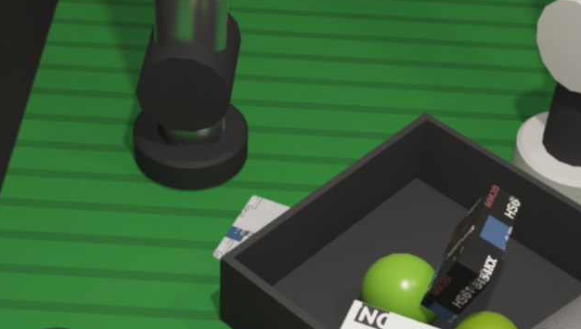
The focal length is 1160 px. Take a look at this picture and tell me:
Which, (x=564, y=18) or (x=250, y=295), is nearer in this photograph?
(x=250, y=295)

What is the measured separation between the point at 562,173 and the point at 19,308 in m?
0.500

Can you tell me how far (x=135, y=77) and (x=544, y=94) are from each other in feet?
1.389

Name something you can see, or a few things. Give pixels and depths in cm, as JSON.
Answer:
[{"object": "box", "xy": [472, 254], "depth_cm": 86.8}]

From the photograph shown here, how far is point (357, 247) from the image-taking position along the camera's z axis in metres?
1.030

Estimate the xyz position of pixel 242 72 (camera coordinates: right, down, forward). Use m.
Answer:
(-0.050, -0.096, 1.213)

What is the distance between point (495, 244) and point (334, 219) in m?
0.179

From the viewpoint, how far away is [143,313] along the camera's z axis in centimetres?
96.6

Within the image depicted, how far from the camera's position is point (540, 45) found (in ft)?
3.354

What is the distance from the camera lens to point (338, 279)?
3.286 ft

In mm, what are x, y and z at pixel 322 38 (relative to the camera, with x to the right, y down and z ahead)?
(35, -136, 1263)

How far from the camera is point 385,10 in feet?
4.290

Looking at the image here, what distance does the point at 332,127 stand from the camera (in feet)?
3.786

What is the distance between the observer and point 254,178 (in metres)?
1.094

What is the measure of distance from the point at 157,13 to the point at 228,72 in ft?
0.260

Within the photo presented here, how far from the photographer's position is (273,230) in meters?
0.943
